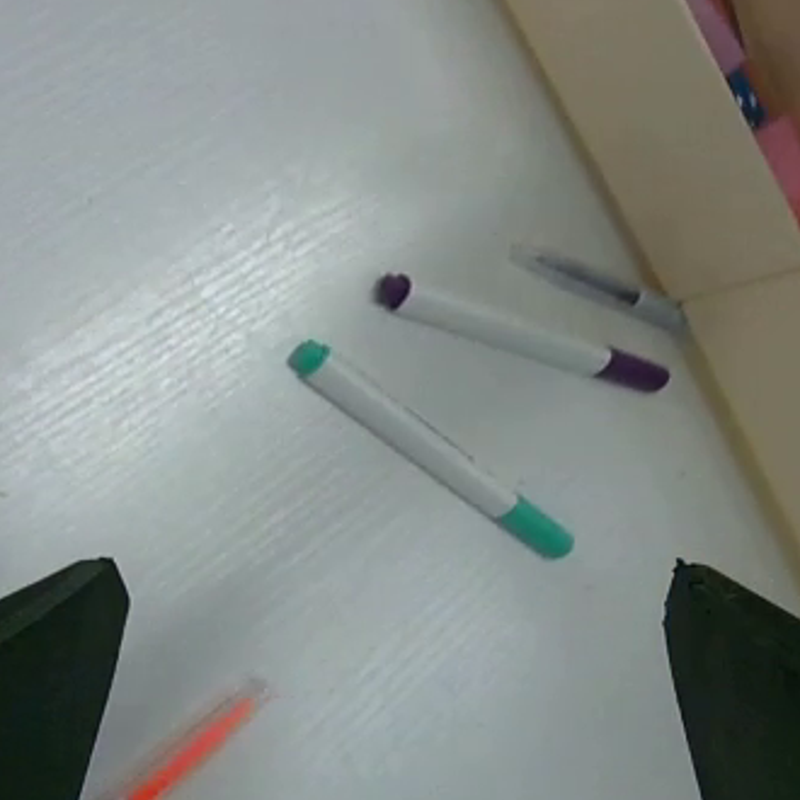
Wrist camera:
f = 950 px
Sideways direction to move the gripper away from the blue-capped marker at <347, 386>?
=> right
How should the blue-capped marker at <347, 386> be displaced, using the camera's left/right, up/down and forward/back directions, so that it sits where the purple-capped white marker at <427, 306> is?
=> right: 2.6 cm, up: 2.8 cm, forward: 1.2 cm
